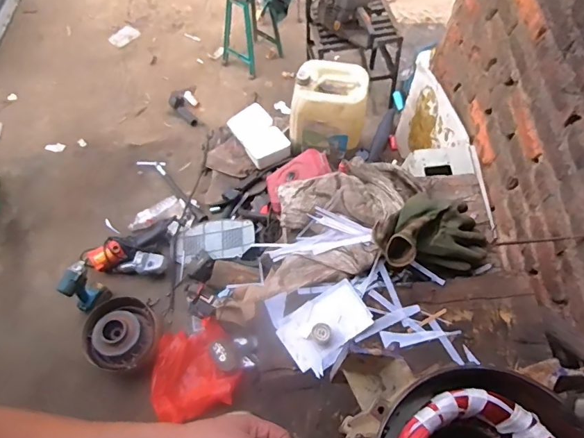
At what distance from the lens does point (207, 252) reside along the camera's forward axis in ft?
5.33

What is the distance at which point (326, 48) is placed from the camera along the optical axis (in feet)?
6.45

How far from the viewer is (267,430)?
42.9 cm

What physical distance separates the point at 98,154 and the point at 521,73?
1711 mm

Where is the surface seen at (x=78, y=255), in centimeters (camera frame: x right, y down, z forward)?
(-85.9, 14.7, 171.0)

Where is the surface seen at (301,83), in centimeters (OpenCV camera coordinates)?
(3.3, -49.4, 165.6)

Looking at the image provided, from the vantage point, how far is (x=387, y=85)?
229.3cm

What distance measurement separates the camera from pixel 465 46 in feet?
4.93

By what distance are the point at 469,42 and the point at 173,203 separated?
3.954 feet

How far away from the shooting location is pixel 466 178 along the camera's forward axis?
0.87 m

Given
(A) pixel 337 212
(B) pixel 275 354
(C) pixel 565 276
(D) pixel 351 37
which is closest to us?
(B) pixel 275 354

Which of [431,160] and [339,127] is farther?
[339,127]

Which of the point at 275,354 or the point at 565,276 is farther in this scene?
the point at 565,276

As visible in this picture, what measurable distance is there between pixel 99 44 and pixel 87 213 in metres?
1.23

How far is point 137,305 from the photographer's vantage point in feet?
5.00

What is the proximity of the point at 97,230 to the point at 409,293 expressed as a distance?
143.2 cm

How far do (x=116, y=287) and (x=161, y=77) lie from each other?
1.29 metres

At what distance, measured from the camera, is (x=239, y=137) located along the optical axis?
1.89 m

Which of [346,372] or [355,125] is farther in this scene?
[355,125]

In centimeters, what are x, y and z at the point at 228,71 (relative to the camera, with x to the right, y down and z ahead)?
(-34.9, -80.0, 244.3)

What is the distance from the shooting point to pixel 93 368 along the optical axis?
1416 mm

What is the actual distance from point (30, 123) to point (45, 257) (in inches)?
35.00

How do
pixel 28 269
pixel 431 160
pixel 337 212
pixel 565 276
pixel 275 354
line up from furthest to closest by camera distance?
pixel 28 269, pixel 431 160, pixel 565 276, pixel 337 212, pixel 275 354
